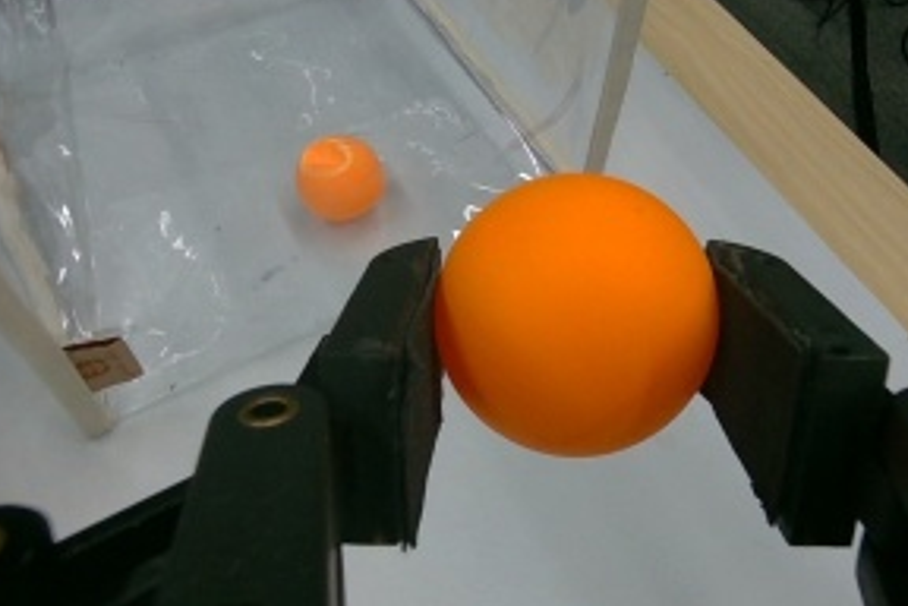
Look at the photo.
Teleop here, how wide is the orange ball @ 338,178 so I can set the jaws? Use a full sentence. The physical width of the orange ball @ 338,178 comes out to 3.8 centimetres.
